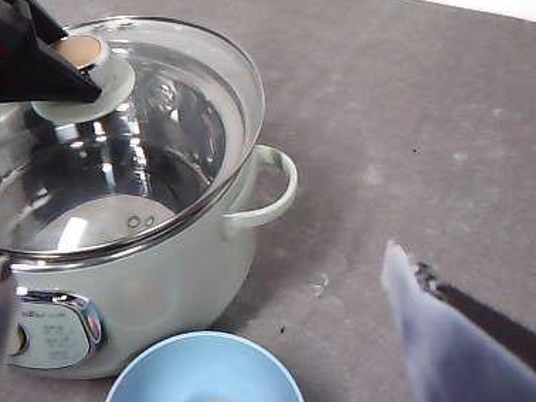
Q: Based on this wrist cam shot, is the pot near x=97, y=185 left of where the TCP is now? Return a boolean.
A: True
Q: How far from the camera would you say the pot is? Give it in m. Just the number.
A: 0.533
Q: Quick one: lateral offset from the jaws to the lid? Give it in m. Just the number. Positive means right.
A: -0.146
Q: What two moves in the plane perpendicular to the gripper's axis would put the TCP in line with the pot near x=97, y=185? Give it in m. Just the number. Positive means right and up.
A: -0.091, -0.147
